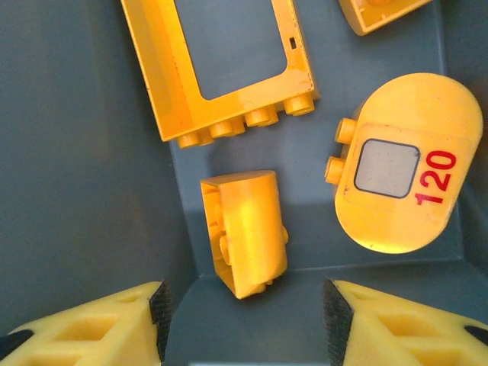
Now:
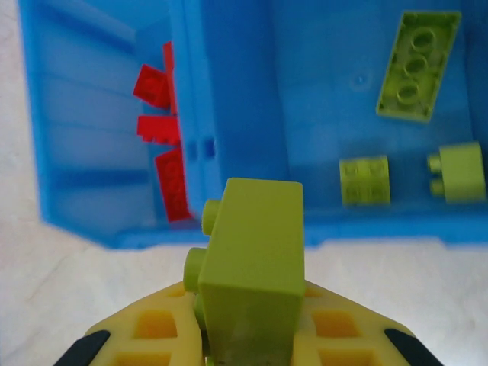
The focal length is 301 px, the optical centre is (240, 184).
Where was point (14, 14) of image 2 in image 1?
out of view
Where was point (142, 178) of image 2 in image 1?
out of view
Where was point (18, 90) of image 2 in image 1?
out of view
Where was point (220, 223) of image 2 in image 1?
moved
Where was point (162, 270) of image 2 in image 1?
out of view
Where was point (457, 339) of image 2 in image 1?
out of view
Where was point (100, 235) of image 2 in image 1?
out of view
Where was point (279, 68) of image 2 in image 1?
out of view
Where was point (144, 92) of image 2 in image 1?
out of view
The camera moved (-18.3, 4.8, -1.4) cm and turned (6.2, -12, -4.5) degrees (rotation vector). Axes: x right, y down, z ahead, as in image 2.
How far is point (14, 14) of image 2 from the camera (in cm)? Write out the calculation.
In image 1: out of view, so can't triangulate
Estimated depth ≈ 42.7 cm
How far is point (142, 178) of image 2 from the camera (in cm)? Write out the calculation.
In image 1: out of view, so can't triangulate
Estimated depth ≈ 30.6 cm
